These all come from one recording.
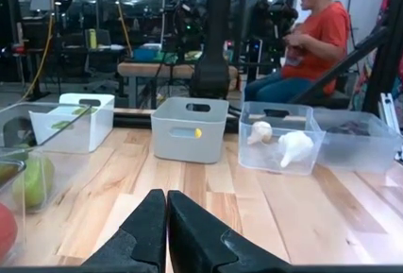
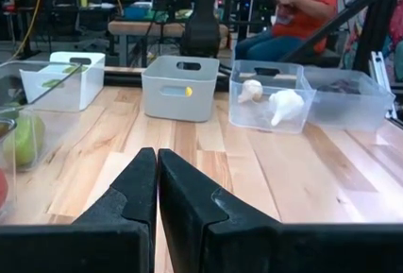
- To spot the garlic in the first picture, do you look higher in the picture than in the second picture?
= no
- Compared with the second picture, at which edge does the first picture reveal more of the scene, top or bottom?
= top
